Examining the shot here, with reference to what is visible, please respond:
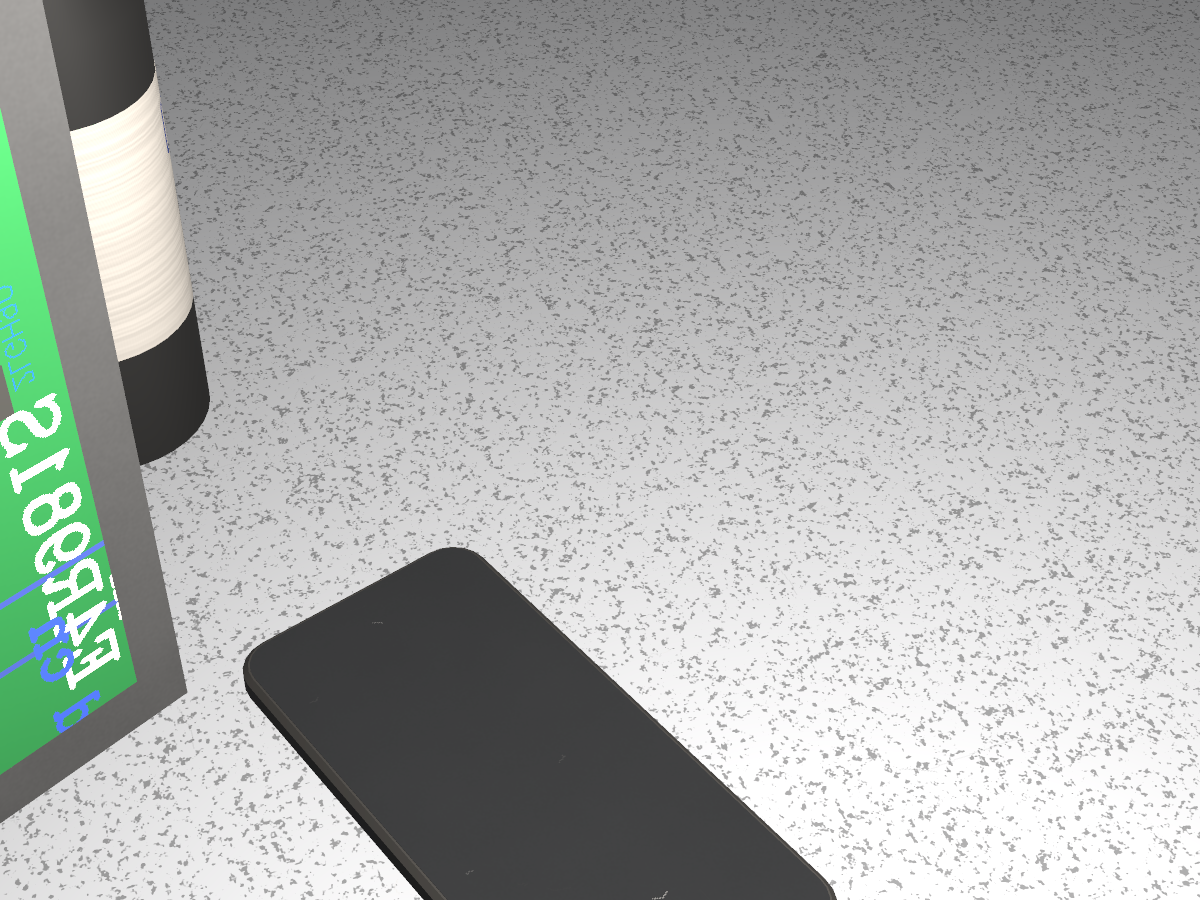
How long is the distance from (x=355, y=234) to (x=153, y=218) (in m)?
0.14

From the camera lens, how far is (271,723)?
44.1 cm

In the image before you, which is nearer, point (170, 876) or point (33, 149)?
point (33, 149)

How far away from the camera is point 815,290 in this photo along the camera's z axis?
58.6cm

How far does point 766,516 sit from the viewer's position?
0.50 m

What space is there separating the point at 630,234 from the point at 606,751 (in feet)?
0.78

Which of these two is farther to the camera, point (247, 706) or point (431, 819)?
point (247, 706)

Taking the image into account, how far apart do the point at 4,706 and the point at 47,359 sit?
0.198 ft

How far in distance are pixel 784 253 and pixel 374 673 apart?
0.778 ft

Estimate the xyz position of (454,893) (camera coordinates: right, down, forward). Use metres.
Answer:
(-0.034, 0.102, 0.395)

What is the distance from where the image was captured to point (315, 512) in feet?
1.64

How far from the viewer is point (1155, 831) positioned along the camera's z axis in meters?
0.42

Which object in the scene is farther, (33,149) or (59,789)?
(59,789)

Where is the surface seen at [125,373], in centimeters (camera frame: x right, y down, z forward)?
(-13.5, -2.2, 48.9)

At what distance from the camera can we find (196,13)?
72.1cm

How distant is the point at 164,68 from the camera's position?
2.253 ft

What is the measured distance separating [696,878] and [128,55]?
0.818 ft

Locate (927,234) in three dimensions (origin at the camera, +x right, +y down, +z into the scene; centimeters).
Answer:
(11.7, -7.7, 61.3)

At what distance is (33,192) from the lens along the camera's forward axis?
8.82 inches

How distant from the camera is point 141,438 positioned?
50.6 centimetres

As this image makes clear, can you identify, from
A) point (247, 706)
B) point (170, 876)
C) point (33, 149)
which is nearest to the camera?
point (33, 149)

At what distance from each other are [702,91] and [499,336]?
0.579ft

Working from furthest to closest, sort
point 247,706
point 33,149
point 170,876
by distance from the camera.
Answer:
point 247,706, point 170,876, point 33,149
